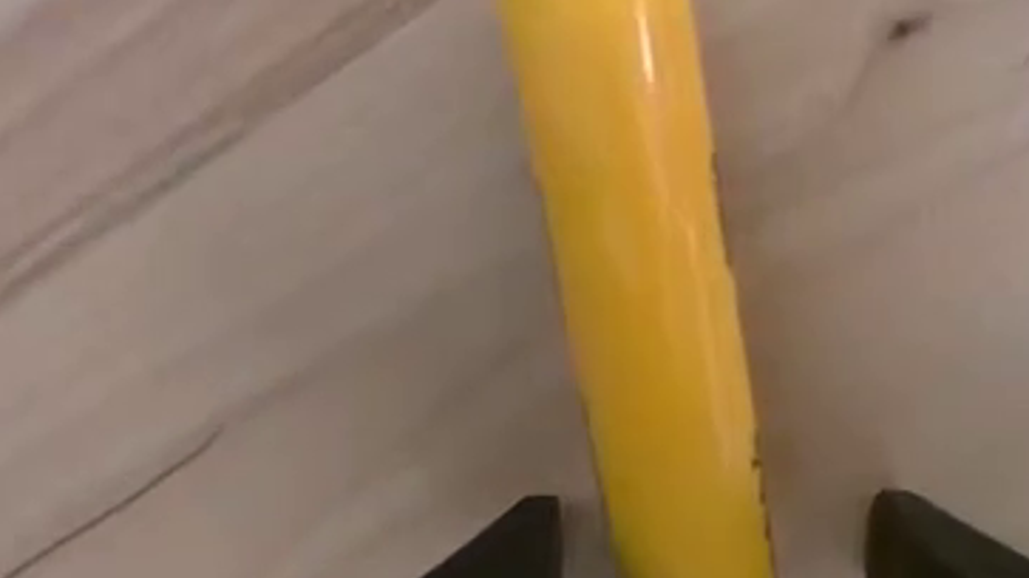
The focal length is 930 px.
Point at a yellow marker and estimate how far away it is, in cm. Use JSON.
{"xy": [599, 24], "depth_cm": 8.0}
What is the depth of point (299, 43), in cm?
9.0
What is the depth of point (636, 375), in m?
0.088
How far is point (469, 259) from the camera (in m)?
0.095
